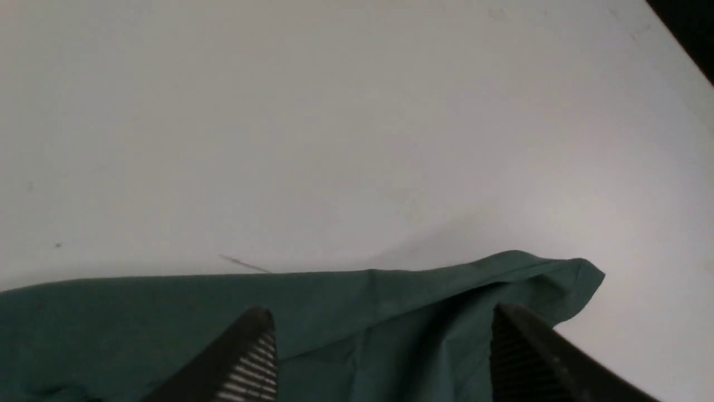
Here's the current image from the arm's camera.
Question: How far is the spot at pixel <102, 220> from me, looking through this camera? (in cm) Digits only.
Answer: 37.1

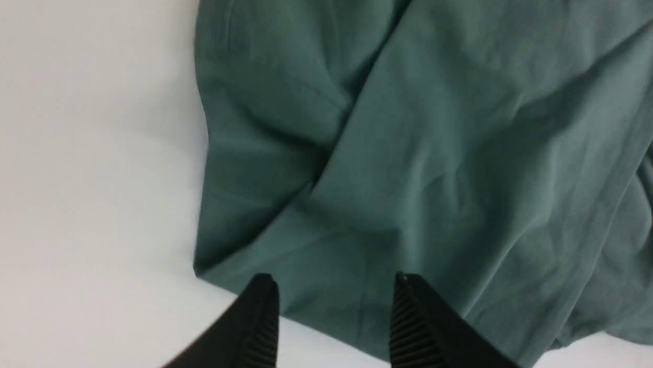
Question: How far is the spot at pixel <37, 285> from me, looking through this camera? (in cm) Digits only.
Answer: 23.6

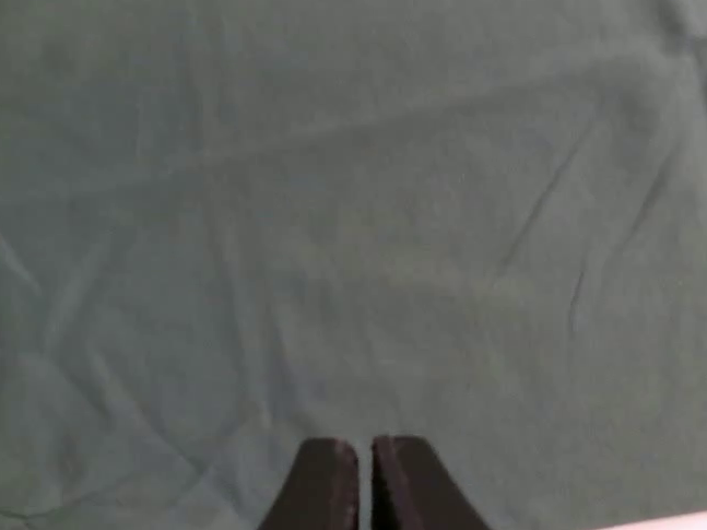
Question: How far is the spot at pixel <320, 80> from me, looking through this camera? (in cm) Digits only.
Answer: 37.7

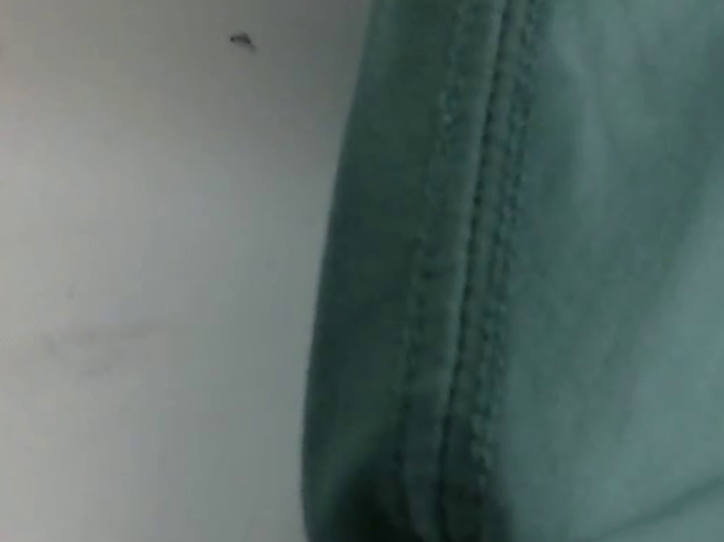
Question: How far is the spot at pixel <416, 462> from me, looking through this camera? (in cm) Digits only.
Answer: 10.9

